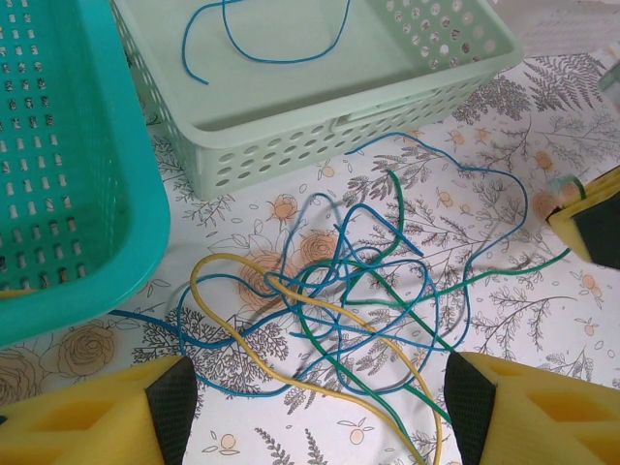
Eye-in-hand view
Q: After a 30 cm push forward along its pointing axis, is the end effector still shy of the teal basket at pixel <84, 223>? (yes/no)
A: No.
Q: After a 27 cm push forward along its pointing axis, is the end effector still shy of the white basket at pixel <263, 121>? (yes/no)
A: No.
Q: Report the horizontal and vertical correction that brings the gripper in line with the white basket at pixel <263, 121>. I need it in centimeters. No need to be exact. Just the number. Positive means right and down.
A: -3, -4
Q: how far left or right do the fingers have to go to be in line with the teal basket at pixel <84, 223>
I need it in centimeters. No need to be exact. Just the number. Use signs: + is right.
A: -14
